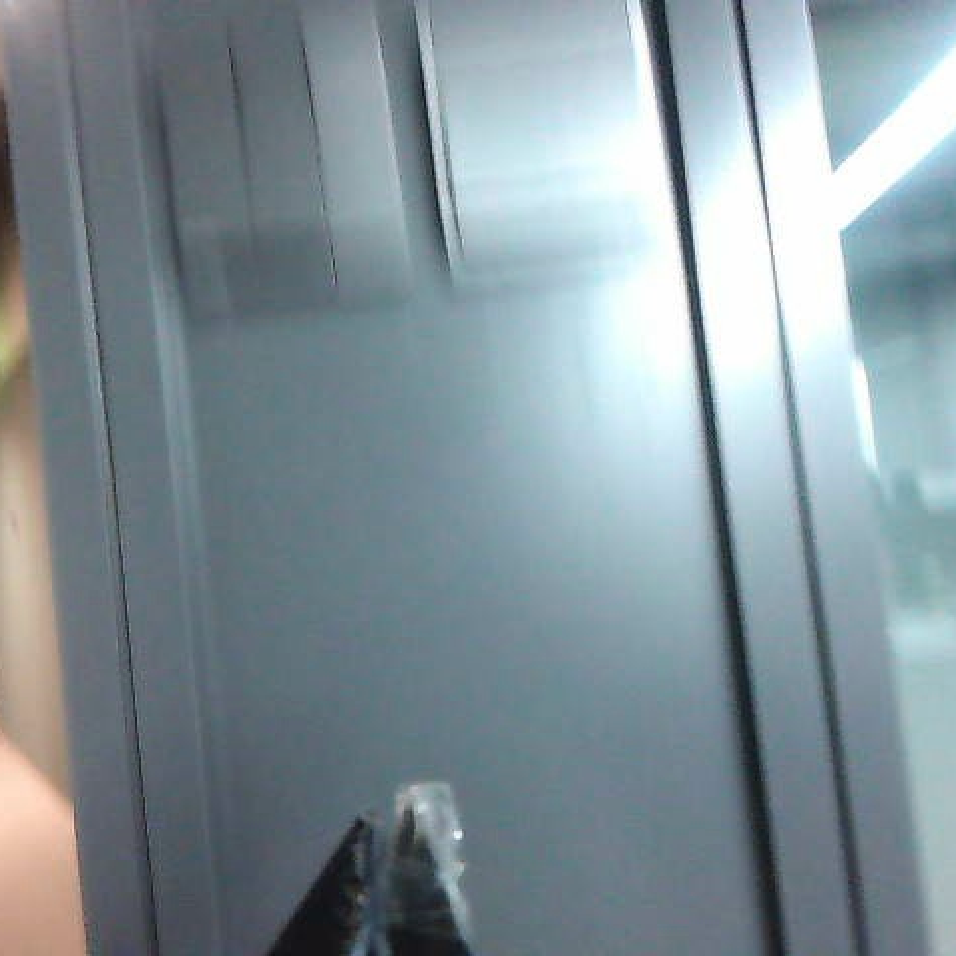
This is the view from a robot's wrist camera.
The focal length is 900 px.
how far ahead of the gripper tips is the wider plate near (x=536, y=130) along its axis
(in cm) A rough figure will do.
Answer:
32 centimeters
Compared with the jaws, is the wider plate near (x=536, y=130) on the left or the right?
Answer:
right
